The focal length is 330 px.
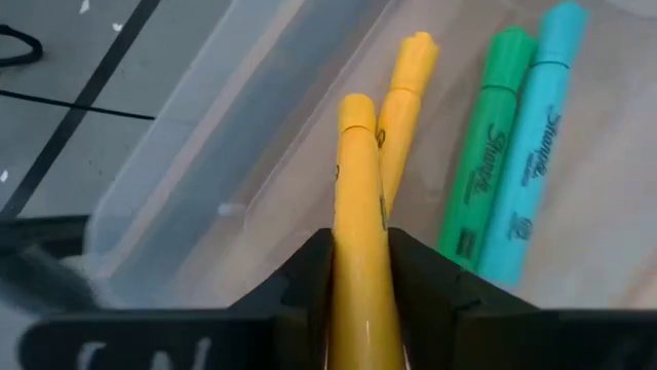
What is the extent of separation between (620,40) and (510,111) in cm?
6.7

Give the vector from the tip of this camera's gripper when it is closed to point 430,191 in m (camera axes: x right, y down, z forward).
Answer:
(0.036, -0.017, 0.044)

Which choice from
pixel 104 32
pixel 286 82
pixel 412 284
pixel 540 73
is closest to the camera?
pixel 412 284

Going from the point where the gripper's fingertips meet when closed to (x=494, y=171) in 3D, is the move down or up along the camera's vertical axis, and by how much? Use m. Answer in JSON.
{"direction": "up", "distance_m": 0.026}

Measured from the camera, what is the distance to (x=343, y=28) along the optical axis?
16.0 cm

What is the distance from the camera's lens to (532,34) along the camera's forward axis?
5.91 inches

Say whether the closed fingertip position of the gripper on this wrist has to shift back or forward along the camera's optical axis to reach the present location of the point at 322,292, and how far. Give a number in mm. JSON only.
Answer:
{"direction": "back", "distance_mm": 35}

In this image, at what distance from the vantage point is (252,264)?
16.5 centimetres

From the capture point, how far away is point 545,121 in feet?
0.42

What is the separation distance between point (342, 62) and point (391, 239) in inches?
4.09

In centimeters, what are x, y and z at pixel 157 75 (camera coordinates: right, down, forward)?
(-57.4, -37.1, 109.1)

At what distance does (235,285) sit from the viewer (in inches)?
6.51

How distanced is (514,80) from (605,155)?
56 mm

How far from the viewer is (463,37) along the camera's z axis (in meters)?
0.15

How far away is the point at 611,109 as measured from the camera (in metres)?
0.14

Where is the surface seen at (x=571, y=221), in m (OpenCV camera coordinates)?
(0.106, 0.015, 0.145)

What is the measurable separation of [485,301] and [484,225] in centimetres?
7.8

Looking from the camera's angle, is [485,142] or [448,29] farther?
[448,29]

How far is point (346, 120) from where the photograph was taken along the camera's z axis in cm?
13.5

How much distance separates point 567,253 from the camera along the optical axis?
0.14m

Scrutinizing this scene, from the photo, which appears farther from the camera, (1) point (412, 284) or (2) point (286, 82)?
(2) point (286, 82)

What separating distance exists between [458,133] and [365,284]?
10.0cm

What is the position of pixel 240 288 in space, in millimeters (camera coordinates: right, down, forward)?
(-45, 50, 165)

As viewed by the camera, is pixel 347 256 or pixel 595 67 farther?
pixel 595 67

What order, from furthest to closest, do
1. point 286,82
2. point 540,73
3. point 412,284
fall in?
1. point 286,82
2. point 540,73
3. point 412,284

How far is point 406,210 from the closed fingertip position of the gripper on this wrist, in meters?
0.05
